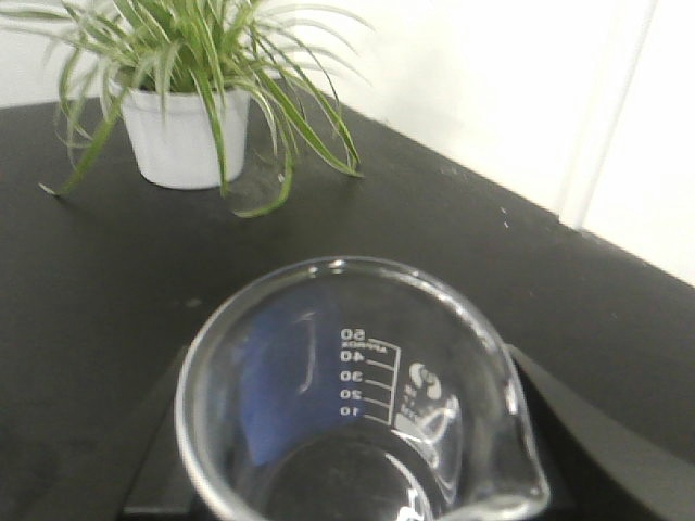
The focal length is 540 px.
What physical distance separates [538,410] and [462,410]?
1.9 cm

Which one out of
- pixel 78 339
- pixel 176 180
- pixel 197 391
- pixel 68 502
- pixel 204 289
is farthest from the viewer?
pixel 176 180

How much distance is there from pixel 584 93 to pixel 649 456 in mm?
676

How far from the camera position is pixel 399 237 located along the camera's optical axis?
0.693 m

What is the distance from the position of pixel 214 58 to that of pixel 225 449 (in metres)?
0.583

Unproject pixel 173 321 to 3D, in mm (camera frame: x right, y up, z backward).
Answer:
(-167, -75, -516)

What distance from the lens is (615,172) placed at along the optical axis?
25.91 inches

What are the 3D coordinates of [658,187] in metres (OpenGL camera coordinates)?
(0.354, 0.065, -0.619)

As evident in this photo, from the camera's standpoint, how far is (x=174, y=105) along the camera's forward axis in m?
0.638

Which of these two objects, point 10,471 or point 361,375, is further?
point 10,471

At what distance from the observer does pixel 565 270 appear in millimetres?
661

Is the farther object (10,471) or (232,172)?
(232,172)

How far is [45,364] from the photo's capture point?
459 mm

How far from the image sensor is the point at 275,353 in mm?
120

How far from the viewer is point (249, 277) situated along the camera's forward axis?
1.908 feet

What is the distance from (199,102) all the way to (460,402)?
1.965 ft

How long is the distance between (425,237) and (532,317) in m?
0.179

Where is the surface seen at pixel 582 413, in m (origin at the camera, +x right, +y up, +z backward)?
(0.040, -0.029, -0.093)

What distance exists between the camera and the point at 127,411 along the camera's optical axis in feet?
1.393

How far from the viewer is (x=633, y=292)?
635 millimetres

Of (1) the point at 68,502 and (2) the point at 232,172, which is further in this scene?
(2) the point at 232,172

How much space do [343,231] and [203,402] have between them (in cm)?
59.1

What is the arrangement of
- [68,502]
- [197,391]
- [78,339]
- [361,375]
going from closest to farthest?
[68,502], [197,391], [361,375], [78,339]
